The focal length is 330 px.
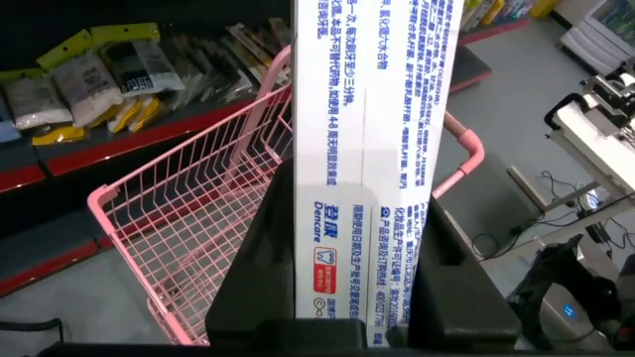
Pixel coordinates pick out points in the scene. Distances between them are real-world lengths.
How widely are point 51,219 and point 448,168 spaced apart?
1.81 meters

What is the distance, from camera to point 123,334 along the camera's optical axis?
104.4 cm

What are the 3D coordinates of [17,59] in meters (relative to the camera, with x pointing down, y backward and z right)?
(-0.299, -0.815, -0.716)

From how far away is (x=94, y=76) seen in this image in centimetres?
80.4

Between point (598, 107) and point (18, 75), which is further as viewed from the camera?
point (598, 107)

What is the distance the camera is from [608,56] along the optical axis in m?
2.87

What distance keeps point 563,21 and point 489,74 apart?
1963mm

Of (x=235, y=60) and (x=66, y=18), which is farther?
(x=235, y=60)

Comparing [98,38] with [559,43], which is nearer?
[98,38]

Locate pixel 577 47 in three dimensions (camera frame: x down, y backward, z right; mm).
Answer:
(-1236, -2978, 2503)

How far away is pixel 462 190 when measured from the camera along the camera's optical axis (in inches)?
69.75

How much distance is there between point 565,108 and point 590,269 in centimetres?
76.2

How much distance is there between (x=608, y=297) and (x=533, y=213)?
0.62m

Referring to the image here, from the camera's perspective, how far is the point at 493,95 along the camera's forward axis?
2349 mm

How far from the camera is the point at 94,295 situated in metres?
1.07

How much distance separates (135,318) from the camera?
3.520 ft

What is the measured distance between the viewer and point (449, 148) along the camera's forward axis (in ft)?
6.33

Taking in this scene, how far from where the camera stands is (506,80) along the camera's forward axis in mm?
2506

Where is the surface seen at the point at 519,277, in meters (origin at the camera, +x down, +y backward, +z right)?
(0.465, -1.542, 1.008)

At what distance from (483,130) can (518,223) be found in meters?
0.66

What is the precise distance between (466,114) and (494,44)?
3.503ft

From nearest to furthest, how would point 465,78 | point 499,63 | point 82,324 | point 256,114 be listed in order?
point 256,114
point 82,324
point 465,78
point 499,63

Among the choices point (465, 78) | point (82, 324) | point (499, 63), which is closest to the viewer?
point (82, 324)
